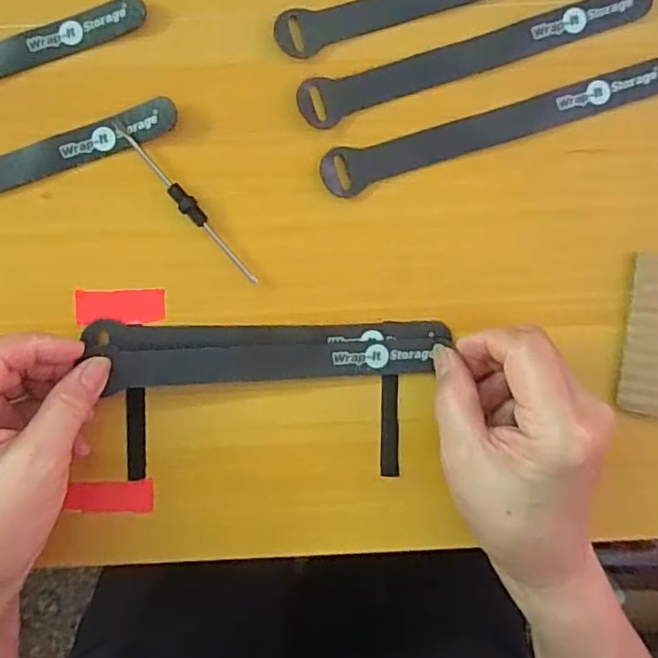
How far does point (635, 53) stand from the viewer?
0.319 m

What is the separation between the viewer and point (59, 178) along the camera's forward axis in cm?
30.5

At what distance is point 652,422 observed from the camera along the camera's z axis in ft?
1.181

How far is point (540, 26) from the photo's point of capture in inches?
12.24

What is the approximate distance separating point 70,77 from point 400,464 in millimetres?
279

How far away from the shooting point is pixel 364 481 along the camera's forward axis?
0.347 metres

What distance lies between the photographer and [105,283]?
31.6 centimetres

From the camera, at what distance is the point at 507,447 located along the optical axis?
0.949 feet

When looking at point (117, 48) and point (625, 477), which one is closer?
point (117, 48)

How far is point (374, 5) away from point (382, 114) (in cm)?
6.1

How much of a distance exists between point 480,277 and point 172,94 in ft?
0.644

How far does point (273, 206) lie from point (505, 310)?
0.461 feet

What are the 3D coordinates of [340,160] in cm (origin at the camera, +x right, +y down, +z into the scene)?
(0.5, -9.3, 31.3)

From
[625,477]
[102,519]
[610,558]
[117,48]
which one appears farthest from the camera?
[610,558]

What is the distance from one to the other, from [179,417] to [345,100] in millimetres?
196

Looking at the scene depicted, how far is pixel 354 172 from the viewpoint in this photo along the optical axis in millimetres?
316

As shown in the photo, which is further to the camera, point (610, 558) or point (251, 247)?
point (610, 558)

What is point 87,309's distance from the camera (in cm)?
31.7

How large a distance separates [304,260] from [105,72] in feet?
0.491

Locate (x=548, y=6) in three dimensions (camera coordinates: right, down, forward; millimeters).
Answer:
(118, -176, 310)

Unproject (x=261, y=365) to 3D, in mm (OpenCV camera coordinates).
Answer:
(-40, 18, 336)

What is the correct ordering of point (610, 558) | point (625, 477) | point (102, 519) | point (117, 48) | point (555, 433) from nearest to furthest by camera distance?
point (555, 433), point (117, 48), point (102, 519), point (625, 477), point (610, 558)

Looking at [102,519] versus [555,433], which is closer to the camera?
[555,433]
